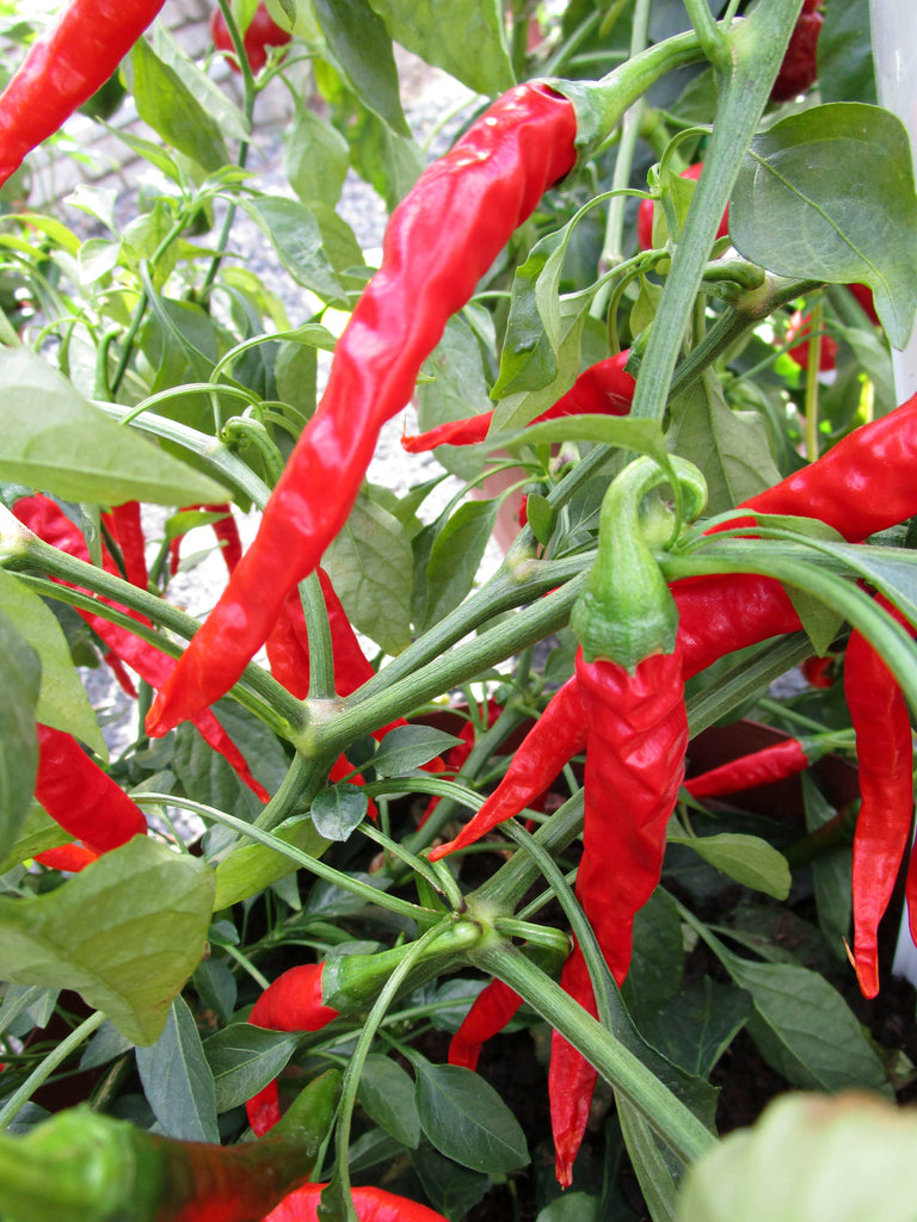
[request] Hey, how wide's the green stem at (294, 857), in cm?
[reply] 0.2 cm
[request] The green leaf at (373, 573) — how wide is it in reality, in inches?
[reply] 0.8 in
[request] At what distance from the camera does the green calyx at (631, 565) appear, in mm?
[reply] 205 mm
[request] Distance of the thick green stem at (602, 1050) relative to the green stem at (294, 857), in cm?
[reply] 6.7 cm
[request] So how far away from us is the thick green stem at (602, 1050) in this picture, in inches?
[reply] 9.1 in
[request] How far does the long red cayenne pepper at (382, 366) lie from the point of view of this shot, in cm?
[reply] 20.1 cm
